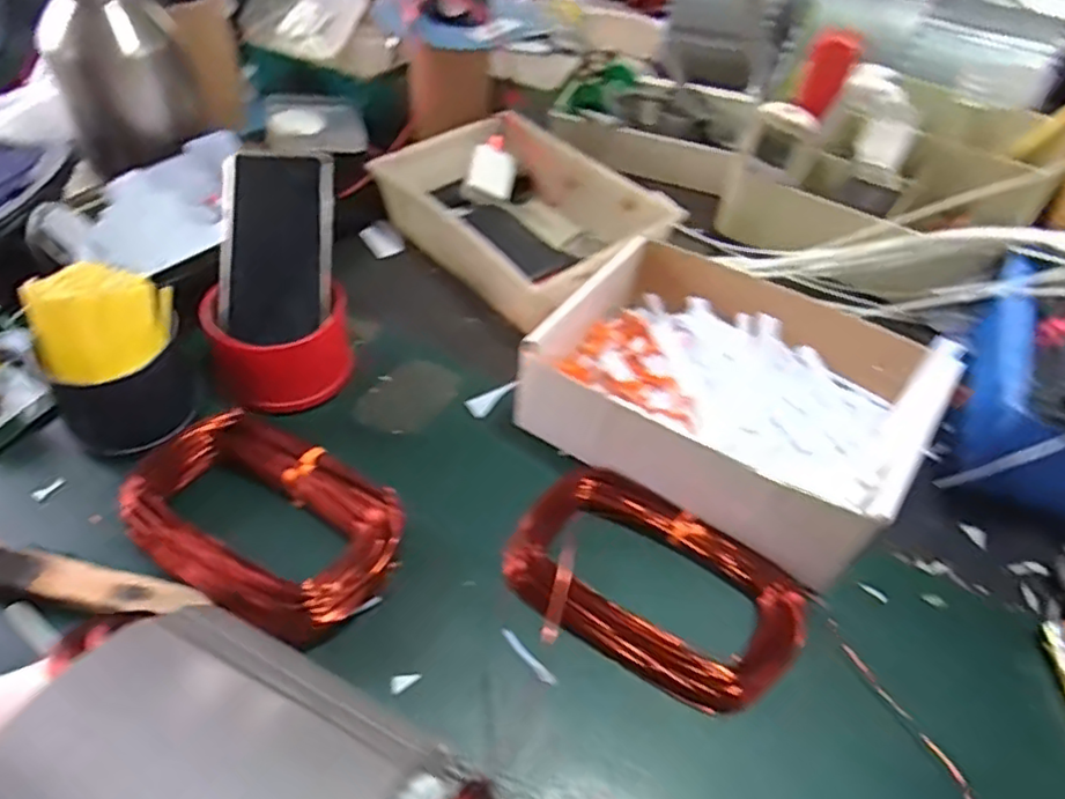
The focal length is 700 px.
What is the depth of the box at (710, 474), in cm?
50.0
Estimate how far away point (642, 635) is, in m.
0.425
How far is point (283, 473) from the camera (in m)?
0.435
